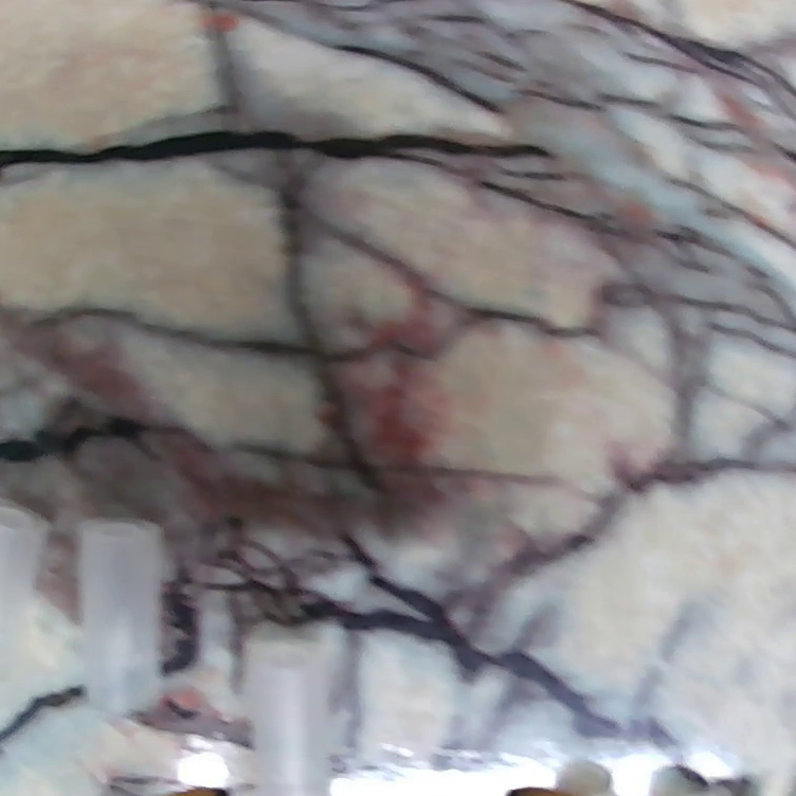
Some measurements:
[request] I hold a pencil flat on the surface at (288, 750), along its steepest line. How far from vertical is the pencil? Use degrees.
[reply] 90
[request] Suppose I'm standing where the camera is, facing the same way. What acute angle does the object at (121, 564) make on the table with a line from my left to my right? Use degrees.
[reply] 85
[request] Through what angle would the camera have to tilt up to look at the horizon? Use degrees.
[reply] 86
